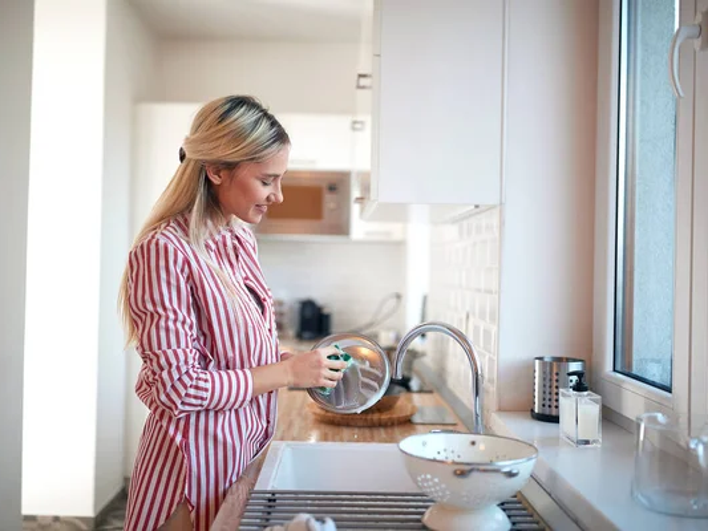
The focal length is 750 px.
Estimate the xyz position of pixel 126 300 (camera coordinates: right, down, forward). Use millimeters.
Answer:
(-469, 73, 1534)

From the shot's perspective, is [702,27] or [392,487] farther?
[392,487]

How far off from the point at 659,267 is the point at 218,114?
100cm

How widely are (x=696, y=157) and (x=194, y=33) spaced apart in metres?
3.79

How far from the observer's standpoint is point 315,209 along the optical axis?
4.36m

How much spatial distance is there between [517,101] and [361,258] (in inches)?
119

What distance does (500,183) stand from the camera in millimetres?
1906

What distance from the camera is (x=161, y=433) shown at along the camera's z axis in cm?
151

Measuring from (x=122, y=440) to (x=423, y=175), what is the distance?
110 inches

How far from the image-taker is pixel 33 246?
358cm

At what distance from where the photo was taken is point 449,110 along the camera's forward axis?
190 centimetres

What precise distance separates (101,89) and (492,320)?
245cm

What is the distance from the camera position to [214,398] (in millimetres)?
1426

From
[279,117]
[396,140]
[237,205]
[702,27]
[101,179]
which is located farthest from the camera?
[279,117]

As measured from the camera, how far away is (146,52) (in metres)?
4.40

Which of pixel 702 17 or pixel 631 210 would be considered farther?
pixel 631 210

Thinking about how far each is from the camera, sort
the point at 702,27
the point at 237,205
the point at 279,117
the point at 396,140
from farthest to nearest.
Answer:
the point at 279,117 > the point at 396,140 > the point at 237,205 > the point at 702,27

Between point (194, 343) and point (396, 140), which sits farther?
point (396, 140)

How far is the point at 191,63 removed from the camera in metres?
4.71

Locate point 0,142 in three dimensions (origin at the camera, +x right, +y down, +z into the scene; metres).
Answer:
(-1.01, -0.35, 2.11)

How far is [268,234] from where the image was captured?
4394 millimetres

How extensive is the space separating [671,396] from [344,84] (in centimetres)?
361

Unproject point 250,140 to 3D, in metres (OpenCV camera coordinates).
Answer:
(-0.21, -0.26, 1.53)
